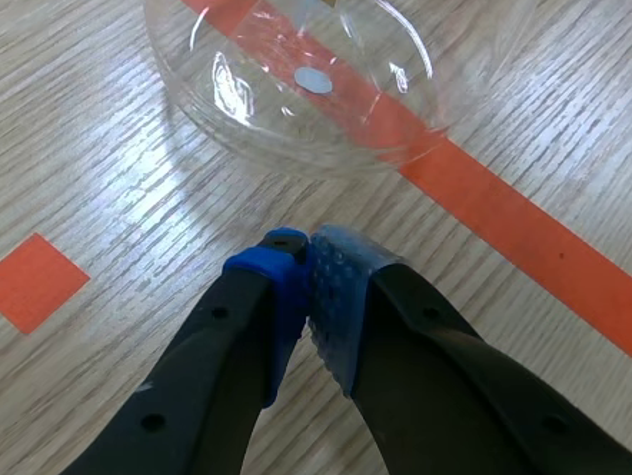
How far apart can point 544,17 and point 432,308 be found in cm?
14.7

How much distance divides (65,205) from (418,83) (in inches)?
4.30

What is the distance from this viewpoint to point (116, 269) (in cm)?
13.6

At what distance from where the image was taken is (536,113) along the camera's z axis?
0.580ft

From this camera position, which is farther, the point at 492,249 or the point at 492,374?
the point at 492,249

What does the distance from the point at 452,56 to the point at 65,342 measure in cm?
14.2

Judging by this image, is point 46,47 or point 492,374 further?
point 46,47

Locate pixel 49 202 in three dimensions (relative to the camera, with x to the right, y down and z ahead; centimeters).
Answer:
(-7.0, -0.9, 14.1)

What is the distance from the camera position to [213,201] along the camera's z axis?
148 mm

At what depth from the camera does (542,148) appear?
171mm

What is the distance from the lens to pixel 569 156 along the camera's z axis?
0.171 metres

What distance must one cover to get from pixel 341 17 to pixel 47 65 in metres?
0.093

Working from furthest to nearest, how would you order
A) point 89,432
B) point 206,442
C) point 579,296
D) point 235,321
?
1. point 579,296
2. point 89,432
3. point 235,321
4. point 206,442

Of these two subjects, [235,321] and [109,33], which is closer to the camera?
[235,321]

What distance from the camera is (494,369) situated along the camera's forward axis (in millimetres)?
77

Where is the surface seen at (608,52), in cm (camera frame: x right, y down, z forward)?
(9.6, -6.1, 19.3)

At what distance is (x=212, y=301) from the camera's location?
9.2 centimetres

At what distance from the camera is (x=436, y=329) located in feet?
0.282

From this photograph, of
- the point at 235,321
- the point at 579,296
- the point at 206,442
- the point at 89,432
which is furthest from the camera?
the point at 579,296

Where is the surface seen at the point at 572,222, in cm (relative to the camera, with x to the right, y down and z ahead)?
(7.1, -0.4, 16.2)

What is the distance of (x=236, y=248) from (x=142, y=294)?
1.03 inches

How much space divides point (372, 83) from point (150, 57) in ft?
0.222

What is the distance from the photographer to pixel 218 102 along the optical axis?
16.0 cm
